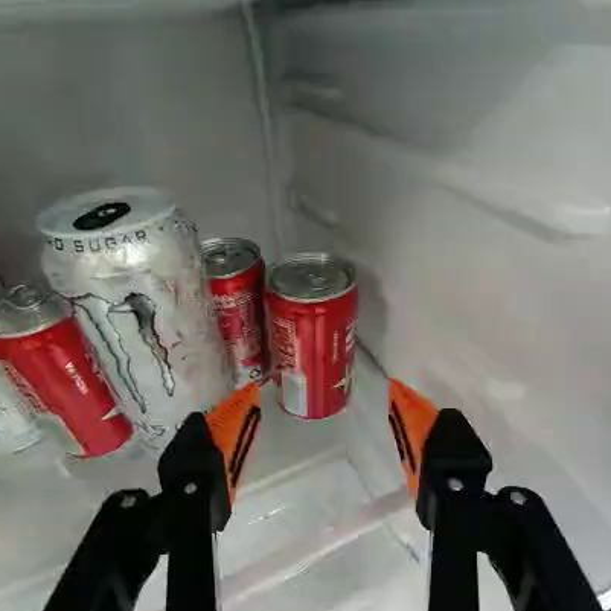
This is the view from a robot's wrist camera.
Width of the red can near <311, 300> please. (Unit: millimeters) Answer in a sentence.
Edge to edge, the red can near <311, 300> spans 51 mm.
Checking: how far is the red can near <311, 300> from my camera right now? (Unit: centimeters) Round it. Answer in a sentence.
The red can near <311, 300> lies at roughly 20 cm from the camera.
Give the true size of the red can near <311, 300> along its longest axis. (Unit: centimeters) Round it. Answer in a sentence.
In the real world, the longest dimension of the red can near <311, 300> is about 11 cm.
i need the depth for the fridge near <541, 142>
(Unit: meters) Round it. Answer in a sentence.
Along the camera's viewing axis, the fridge near <541, 142> is 0.13 m out.
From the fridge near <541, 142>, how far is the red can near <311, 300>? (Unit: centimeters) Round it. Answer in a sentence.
The red can near <311, 300> lies at a distance from the fridge near <541, 142> of about 12 cm.
